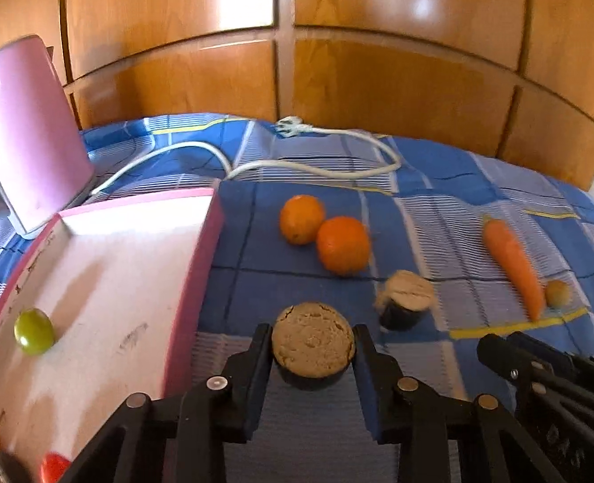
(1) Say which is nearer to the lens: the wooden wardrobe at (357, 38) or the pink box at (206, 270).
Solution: The pink box
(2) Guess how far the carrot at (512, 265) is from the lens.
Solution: Around 0.171 meters
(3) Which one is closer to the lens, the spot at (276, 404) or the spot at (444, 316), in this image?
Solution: The spot at (276, 404)
